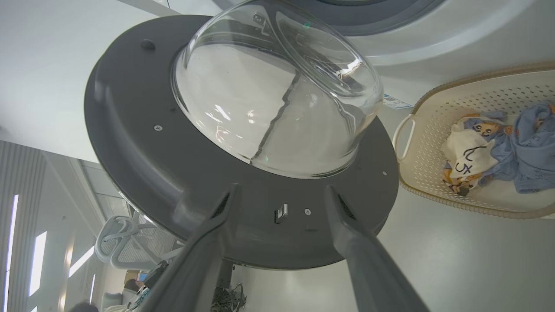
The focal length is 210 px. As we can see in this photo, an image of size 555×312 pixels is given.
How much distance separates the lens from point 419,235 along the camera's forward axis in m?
0.516

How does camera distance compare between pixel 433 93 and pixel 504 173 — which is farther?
pixel 433 93

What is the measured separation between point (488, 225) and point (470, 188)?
0.248 ft

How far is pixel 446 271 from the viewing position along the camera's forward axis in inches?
17.26

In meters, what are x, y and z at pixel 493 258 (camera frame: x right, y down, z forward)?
(0.394, 0.190, 0.371)

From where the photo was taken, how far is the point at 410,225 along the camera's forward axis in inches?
21.41

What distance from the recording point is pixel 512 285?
1.098 feet

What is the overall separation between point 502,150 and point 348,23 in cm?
34.9

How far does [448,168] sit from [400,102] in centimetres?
24.0

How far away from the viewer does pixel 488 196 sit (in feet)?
1.271

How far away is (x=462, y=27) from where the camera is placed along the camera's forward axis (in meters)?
0.292

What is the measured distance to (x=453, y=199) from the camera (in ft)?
1.140

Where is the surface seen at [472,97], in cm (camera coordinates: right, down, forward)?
(38.7, -11.2, 41.3)

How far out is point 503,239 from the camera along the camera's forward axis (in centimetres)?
36.4

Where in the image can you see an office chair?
(130, 243)

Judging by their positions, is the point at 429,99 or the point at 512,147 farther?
the point at 429,99

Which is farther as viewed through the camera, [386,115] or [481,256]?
[386,115]

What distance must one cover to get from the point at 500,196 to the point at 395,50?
32.9 cm
